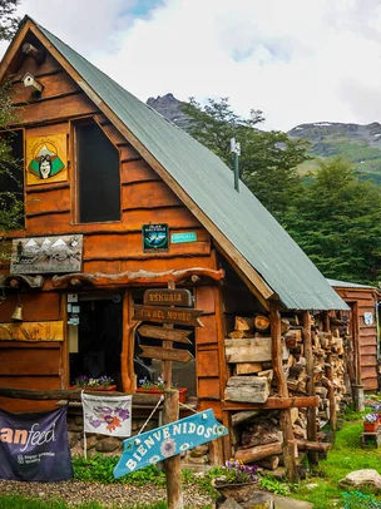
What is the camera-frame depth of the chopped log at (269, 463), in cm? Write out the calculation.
Edges: (258, 466), (278, 458)
Actual span across the line of sight ≈ 37.7 cm
Span in pixels = √((278 - 258)² + (466 - 458)²) = 22 px
Focal length ≈ 570 px
Depth = focal length · actual span / span in pixels = 570 · 37.7 / 22 = 976.8 cm
